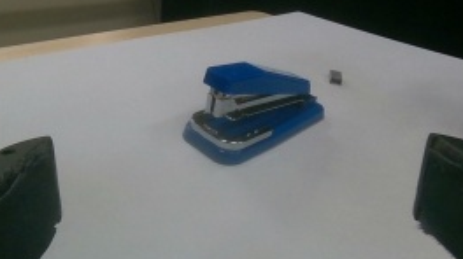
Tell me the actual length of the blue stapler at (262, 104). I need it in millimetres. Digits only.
105
